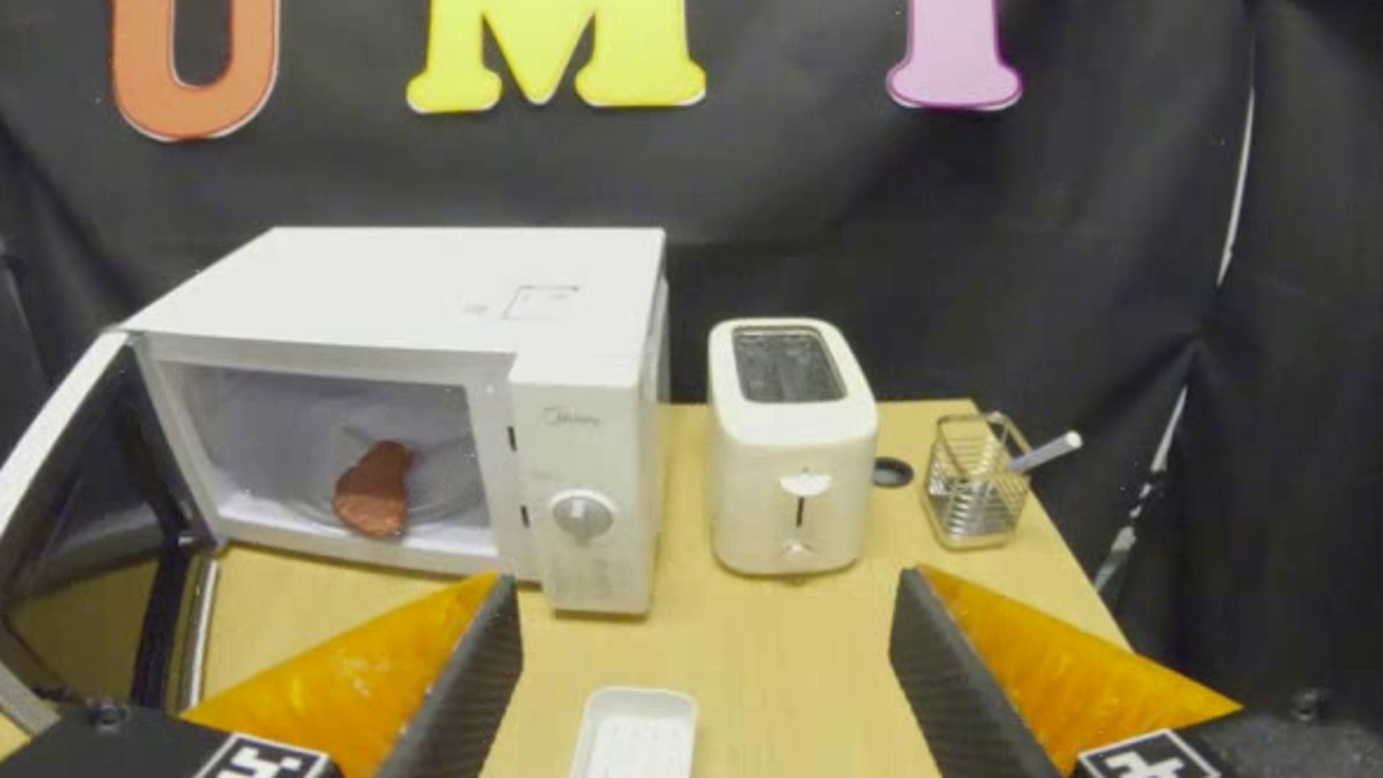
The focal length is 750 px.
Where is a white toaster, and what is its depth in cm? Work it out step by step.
Pixel: (786, 441)
Opposite edges: (711, 447), (875, 447)
Size in pixels = 875 − 711 = 164 px
Real size ≈ 12.0 cm
Distance from the camera = focal length × real size / size in pixels = 750 × 12.0 / 164 = 54.9 cm
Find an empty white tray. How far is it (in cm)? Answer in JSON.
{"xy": [631, 776], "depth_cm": 37.0}
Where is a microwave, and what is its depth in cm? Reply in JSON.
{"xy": [446, 345], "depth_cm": 45.9}
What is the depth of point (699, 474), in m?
0.703
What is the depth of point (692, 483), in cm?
69.2
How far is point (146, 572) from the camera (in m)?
0.447
